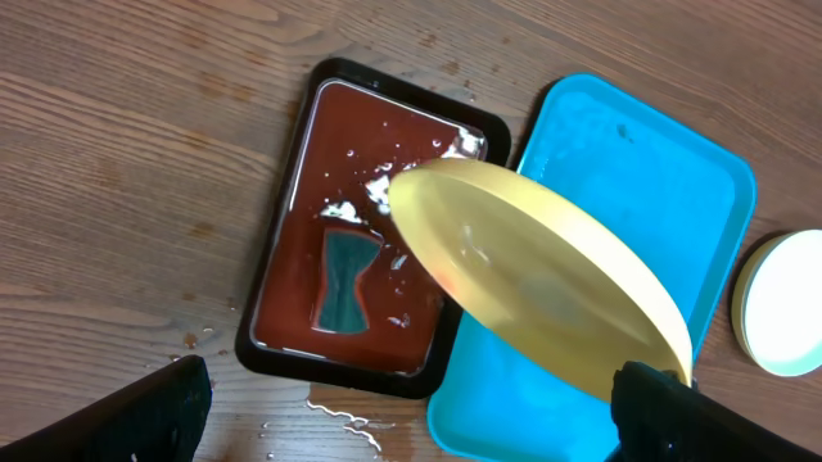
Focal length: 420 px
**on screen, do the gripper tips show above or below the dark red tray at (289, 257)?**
below

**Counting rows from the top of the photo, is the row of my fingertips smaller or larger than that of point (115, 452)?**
smaller

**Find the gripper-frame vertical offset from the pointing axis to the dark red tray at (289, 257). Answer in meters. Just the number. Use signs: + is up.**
-0.113

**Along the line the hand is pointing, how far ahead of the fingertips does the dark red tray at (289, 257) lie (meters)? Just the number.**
0.256

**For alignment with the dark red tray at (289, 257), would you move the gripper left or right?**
left

